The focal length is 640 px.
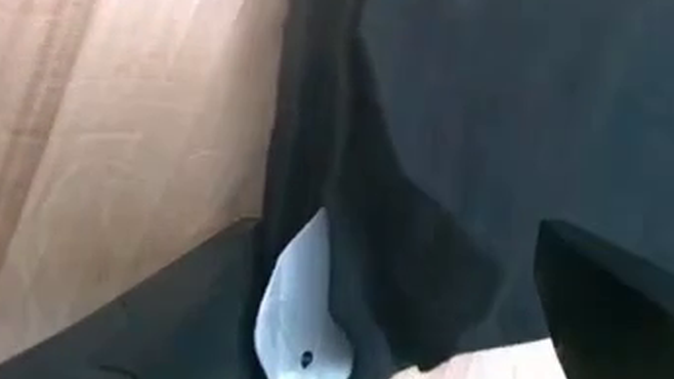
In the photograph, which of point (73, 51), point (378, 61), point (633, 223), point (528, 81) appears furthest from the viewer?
point (633, 223)

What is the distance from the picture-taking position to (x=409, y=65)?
0.346 ft

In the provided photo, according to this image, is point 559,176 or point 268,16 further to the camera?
point 559,176

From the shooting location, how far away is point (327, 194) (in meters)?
0.102

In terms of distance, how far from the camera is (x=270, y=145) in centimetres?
9.7

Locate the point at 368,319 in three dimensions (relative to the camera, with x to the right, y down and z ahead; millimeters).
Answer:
(6, 23, 113)

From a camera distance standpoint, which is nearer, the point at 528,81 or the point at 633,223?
the point at 528,81

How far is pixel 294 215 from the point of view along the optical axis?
10.0 centimetres

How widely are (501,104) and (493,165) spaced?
0.012 meters

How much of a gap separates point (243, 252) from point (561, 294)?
4.7 centimetres

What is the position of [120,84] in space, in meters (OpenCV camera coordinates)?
(-0.029, -0.014, 0.084)

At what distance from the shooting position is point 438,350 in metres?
0.123

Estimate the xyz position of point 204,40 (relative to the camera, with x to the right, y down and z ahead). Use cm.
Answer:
(-1.9, -2.1, 8.8)

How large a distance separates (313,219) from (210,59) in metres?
0.030

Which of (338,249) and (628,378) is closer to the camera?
(628,378)

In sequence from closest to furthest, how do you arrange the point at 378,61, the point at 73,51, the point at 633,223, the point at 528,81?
the point at 73,51 < the point at 378,61 < the point at 528,81 < the point at 633,223

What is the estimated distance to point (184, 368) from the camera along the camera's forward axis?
0.068 meters

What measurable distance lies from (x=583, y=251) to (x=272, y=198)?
4.6cm

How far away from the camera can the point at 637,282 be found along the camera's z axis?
7.8 centimetres

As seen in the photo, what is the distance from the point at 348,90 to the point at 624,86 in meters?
0.073

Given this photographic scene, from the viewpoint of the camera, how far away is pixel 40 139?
8.0 cm

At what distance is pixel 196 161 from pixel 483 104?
5.6 cm

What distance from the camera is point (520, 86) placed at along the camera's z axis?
122 mm
